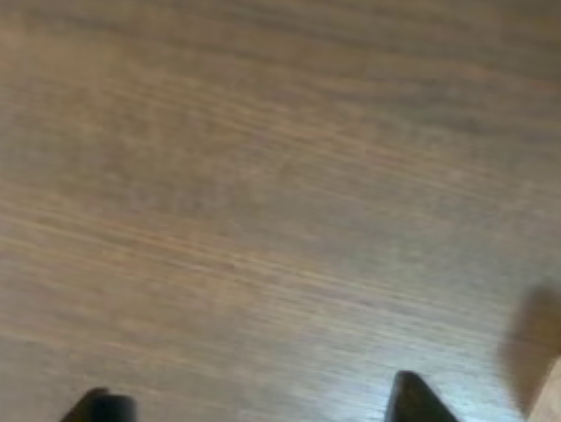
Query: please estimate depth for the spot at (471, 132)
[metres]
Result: 0.210 m.
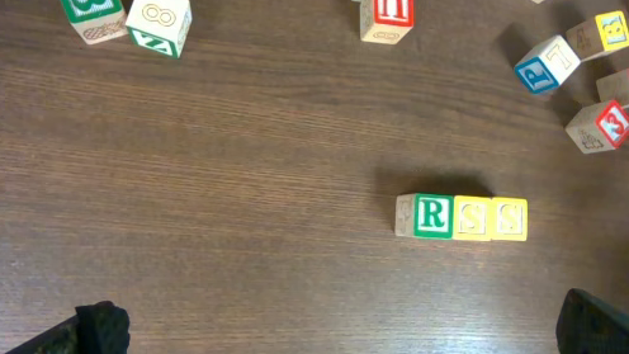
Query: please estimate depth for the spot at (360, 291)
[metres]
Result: 0.296 m.
